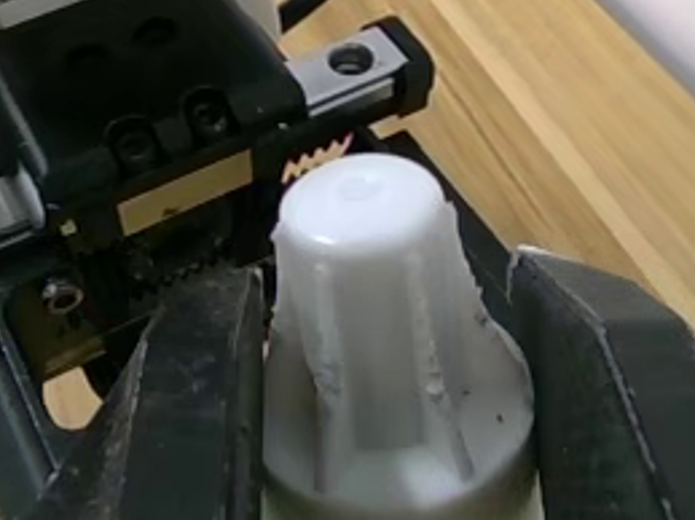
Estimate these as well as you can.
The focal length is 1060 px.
The z-distance from the camera to the white ribbed cap at pixel (395, 363) is 8.4 centimeters.
The distance between the camera and the point at (248, 197) comes out to 14.7 centimeters.
The camera sees the point at (33, 301) at a depth of 13.7 centimeters.
From the lens, the point at (253, 73) is about 13.3 centimeters away.
In this photo, of the point at (436, 384) and the point at (9, 22), the one closer to the camera is the point at (436, 384).
The camera is separated from the point at (248, 121) by 13.0 centimeters.
